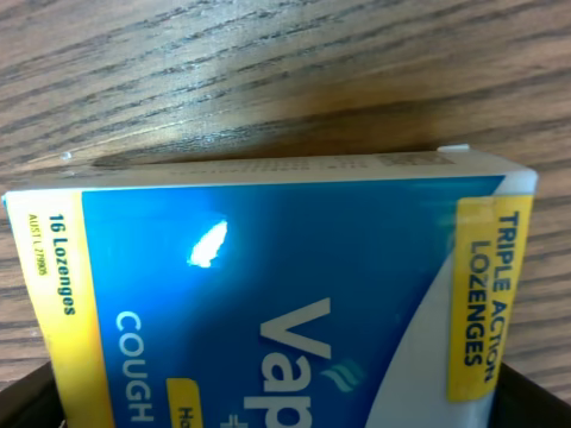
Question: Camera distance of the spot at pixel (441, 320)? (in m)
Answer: 0.06 metres

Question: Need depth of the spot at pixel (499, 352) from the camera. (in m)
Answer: 0.06 metres

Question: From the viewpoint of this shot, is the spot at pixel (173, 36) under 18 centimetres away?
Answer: Yes

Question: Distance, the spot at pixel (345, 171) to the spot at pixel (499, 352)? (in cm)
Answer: 4 centimetres

